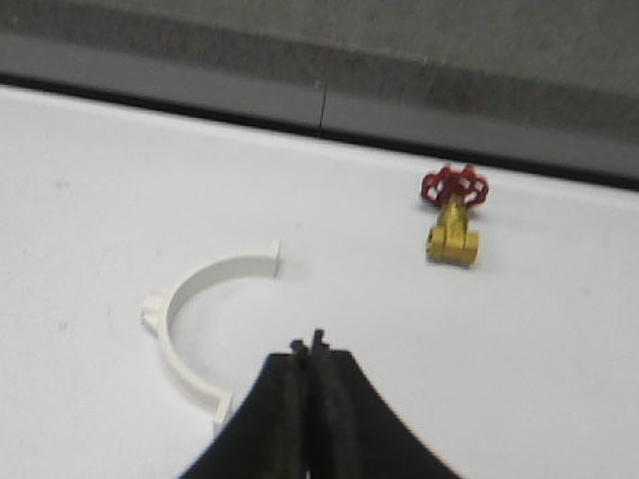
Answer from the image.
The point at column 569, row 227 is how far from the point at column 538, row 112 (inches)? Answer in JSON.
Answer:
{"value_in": 3.9}
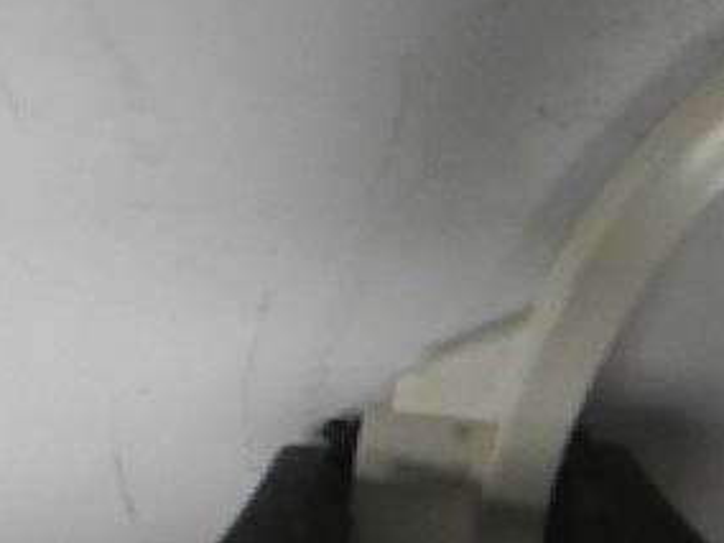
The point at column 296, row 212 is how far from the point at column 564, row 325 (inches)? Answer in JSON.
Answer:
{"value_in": 1.3}
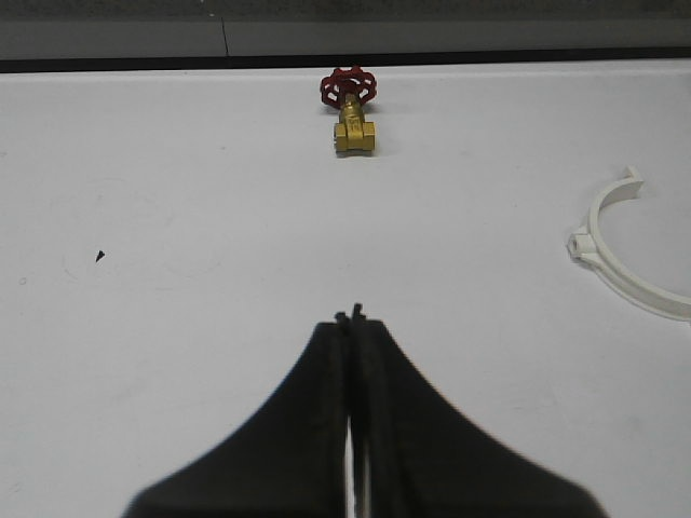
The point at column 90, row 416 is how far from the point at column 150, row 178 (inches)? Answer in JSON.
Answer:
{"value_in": 7.8}
